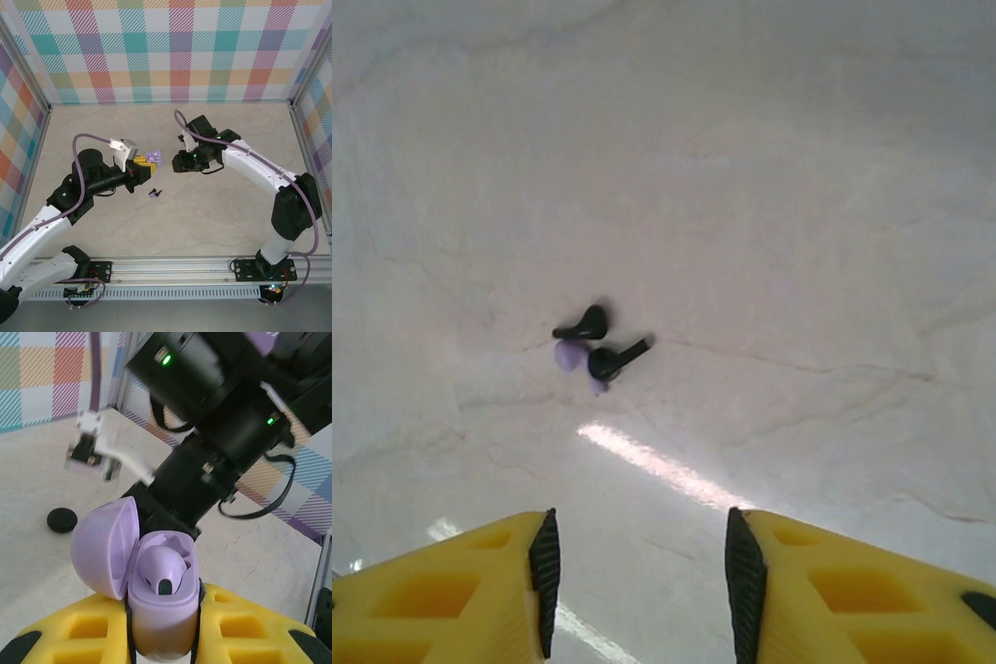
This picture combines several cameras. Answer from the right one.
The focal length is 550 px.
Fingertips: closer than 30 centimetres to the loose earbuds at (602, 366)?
yep
